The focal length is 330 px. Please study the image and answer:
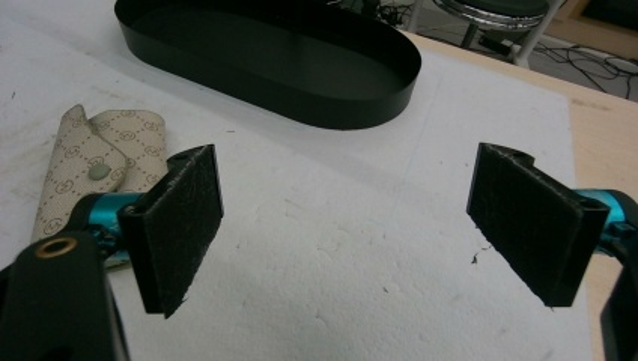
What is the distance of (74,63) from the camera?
0.285 metres

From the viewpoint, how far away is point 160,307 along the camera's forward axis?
7.0cm

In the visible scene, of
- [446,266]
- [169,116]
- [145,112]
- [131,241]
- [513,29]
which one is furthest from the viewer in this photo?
[513,29]

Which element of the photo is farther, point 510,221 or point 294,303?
point 294,303

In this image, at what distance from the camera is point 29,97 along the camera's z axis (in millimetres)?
251

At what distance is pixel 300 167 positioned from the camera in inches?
9.11

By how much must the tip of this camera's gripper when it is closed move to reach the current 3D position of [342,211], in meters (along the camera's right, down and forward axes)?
(0.006, 0.013, 0.098)

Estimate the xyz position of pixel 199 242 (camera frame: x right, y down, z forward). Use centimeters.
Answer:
(-3.2, 1.7, 8.8)

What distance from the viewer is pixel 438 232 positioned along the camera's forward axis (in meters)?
0.207

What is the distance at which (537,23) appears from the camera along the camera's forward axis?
0.861m

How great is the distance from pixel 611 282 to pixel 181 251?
0.246 m

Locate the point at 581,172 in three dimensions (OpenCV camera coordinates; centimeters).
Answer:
(22.1, -0.7, 27.3)

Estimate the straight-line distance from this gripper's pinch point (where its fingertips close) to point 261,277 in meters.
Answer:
0.088

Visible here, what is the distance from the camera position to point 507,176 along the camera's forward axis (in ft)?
0.299

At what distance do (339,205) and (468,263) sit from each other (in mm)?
85

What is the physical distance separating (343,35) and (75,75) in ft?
0.838

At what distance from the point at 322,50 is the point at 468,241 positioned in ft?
0.788

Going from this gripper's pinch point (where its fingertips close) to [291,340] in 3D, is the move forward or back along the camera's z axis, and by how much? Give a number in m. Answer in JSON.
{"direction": "forward", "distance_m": 0.045}

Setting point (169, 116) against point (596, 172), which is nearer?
point (169, 116)

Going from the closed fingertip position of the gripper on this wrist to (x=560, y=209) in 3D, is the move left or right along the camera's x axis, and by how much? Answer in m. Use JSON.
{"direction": "right", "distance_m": 0.046}

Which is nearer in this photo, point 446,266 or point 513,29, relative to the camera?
point 446,266

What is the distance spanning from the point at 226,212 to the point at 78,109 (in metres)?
0.111

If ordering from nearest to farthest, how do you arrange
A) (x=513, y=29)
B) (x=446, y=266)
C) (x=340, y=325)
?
(x=340, y=325) → (x=446, y=266) → (x=513, y=29)

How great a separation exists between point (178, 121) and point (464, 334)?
236mm

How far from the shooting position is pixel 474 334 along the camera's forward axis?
0.167 m

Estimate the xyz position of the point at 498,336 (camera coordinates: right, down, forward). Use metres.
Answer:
(0.093, 0.081, 0.168)

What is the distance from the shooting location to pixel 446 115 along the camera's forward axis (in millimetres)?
291
